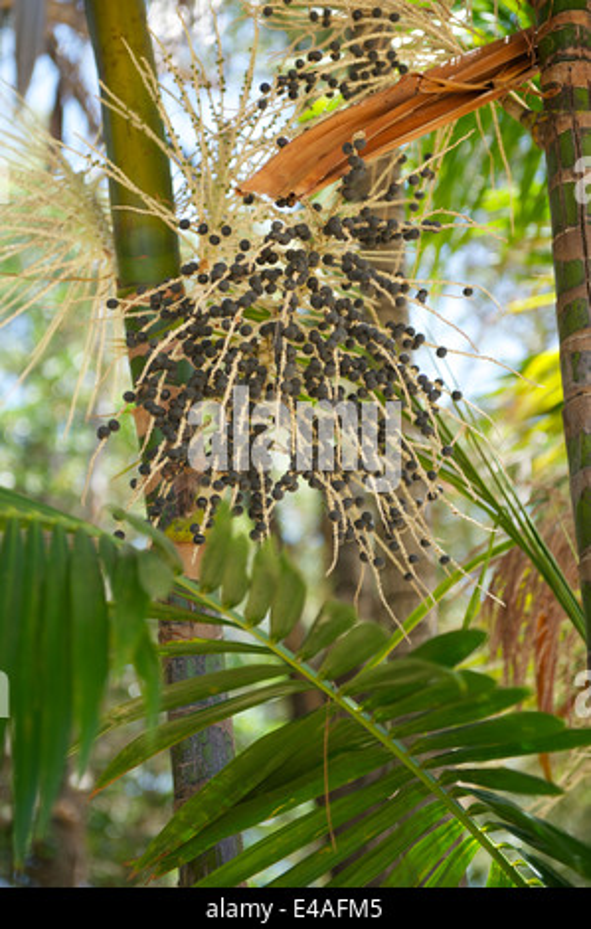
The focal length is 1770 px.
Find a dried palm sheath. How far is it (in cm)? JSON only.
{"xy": [396, 117], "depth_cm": 216.4}
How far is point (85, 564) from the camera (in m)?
1.604
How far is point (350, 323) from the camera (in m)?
2.060
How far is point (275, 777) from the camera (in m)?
1.918
